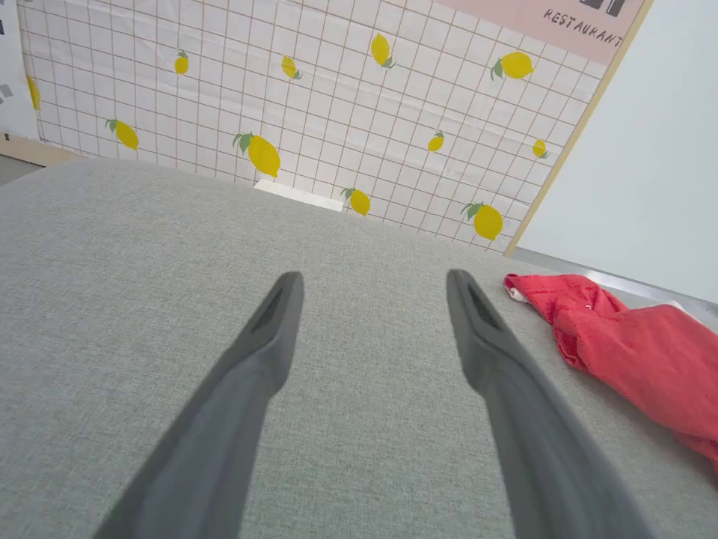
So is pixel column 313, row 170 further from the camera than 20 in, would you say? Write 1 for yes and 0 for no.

1

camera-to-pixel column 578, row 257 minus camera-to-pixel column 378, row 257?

33.0 in

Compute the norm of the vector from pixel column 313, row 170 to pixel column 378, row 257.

23.7 in

